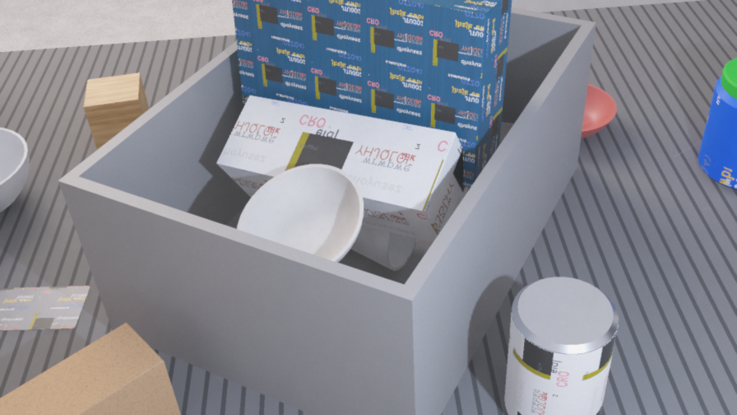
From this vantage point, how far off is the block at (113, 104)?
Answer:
~0.937 meters
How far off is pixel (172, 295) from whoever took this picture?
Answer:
~0.662 meters
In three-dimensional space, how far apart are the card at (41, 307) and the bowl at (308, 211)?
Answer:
~0.281 meters
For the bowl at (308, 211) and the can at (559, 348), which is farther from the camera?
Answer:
The bowl
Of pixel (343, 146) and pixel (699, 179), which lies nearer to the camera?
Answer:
Pixel (343, 146)
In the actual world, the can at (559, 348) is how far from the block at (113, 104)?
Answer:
~0.592 meters
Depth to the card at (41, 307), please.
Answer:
~0.777 meters
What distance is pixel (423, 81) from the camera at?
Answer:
~0.677 meters
